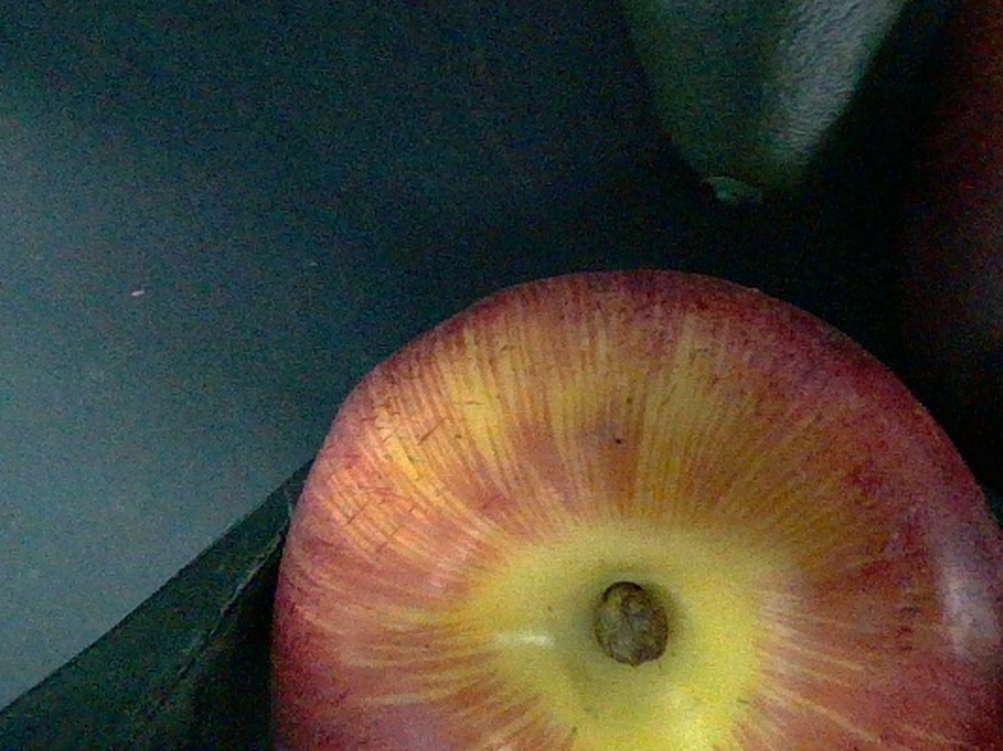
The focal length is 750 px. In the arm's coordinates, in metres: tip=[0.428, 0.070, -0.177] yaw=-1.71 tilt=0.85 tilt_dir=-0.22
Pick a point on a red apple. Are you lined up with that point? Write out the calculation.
Red apple: at (633, 512)
Where the gripper would land, going straight down: (625, 483)
Gap right in the picture ≈ -0.005 m
Gap up in the picture ≈ -0.007 m
Picture right, in the arm's axes = (cos(yaw), sin(yaw)) = (cos(-1.71), sin(-1.71)) = (-0.139, -0.990)
Picture up, in the arm's axes = (-sin(yaw), cos(yaw)) = (0.990, -0.139)
Move = gap right × picture right + gap up × picture up = -0.005 × (-0.139, -0.990) + (-0.007) × (0.990, -0.139) = (-0.006, 0.006) m
Goal = tip + move = (0.428, 0.070) + (-0.006, 0.006) = (0.422, 0.076) m
Distance to move = √((-0.006)² + 0.006²) = 0.008 m
Lined up (within 0.02 m)? 0.008 < 0.02, so yes
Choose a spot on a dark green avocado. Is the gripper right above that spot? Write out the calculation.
Dark green avocado: at (774, 6)
Where the gripper would land, going straight down: (625, 483)
Gap right in the picture ≈ 0.017 m
Gap up in the picture ≈ 0.058 m
Picture right, in the arm's axes = (cos(yaw), sin(yaw)) = (cos(-1.71), sin(-1.71)) = (-0.139, -0.990)
Picture up, in the arm's axes = (-sin(yaw), cos(yaw)) = (0.990, -0.139)
Move = gap right × picture right + gap up × picture up = 0.017 × (-0.139, -0.990) + 0.058 × (0.990, -0.139) = (0.055, -0.025) m
Goal = tip + move = (0.428, 0.070) + (0.055, -0.025) = (0.483, 0.045) m
Distance to move = √(0.055² + (-0.025)²) = 0.060 m
Lined up (within 0.02 m)? 0.060 ≥ 0.02, so no
